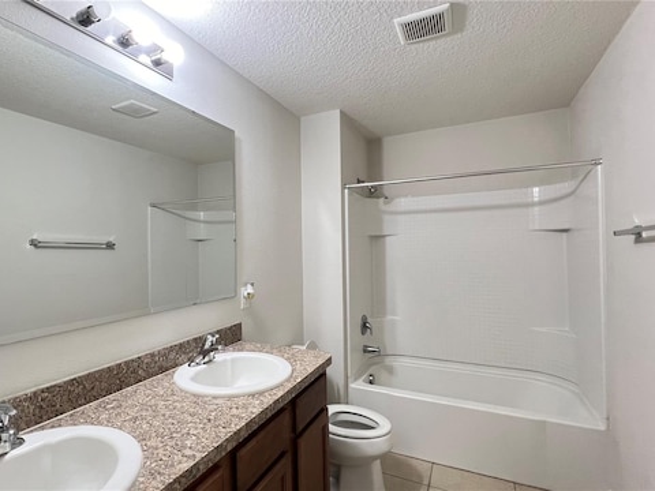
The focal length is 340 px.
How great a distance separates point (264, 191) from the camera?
208cm

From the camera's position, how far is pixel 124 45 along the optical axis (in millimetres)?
1205

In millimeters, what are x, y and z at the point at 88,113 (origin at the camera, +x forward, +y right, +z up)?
(1117, -837, 458)

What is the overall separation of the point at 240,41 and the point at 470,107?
1741mm

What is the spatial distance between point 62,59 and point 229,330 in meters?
1.31

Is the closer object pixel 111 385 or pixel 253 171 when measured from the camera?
pixel 111 385

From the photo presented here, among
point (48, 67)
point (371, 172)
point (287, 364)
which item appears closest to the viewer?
point (48, 67)

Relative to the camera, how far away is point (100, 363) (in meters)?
1.11

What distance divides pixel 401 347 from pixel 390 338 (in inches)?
4.4

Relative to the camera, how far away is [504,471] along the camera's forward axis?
84.5 inches

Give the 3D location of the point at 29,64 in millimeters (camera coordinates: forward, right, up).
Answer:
(947, -899, 544)

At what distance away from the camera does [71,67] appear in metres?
1.05

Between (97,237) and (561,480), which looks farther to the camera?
(561,480)

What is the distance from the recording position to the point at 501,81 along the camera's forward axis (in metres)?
2.21

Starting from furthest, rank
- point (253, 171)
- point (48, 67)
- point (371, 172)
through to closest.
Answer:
point (371, 172)
point (253, 171)
point (48, 67)

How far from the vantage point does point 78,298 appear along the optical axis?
41.7 inches

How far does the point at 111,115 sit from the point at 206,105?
53 centimetres

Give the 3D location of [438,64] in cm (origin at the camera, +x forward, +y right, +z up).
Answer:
(195, 59, 99)

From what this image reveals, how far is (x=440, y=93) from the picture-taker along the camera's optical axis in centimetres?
233

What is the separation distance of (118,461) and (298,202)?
196 centimetres

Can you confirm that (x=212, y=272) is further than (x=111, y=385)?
Yes

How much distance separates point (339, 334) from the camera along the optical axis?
2.46 m

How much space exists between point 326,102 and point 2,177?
1.90 m
